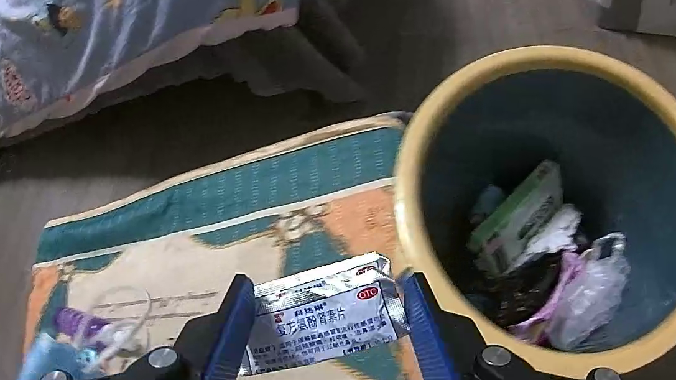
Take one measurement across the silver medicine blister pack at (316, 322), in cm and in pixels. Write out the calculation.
Physical size ~ 2.9 cm
Endpoints: (302, 272), (327, 360)
Size in pixels = sqrt((327 - 302)**2 + (360 - 272)**2) = 91 px
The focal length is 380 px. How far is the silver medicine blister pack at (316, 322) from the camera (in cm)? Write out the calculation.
Distance = focal length * physical size / size in pixels = 380 * 2.9 / 91 = 12.1 cm
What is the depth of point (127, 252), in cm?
36.9
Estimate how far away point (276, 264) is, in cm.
30.1
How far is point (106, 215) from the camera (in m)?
0.399
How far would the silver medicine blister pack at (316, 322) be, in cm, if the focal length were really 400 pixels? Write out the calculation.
Distance = focal length * physical size / size in pixels = 400 * 2.9 / 91 = 12.7 cm
